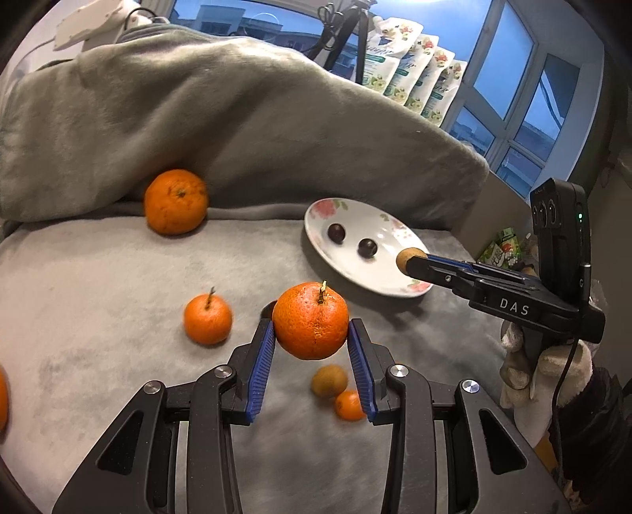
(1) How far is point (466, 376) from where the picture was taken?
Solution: around 0.206 m
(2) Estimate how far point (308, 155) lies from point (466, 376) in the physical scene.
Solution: around 0.311 m
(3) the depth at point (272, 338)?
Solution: around 0.110 m
